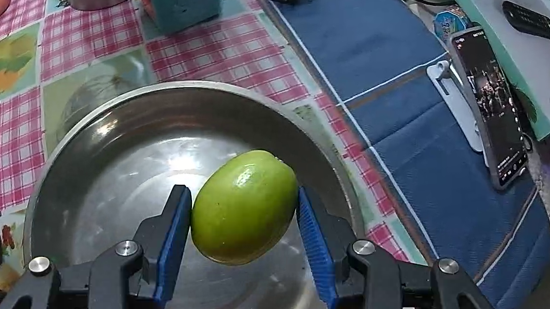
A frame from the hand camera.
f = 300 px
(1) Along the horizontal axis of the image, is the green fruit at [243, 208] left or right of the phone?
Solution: left
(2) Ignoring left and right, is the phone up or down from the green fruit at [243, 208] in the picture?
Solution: up
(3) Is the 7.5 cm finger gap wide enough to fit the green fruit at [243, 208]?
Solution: yes
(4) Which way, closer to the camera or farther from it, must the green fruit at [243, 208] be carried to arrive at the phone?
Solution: farther
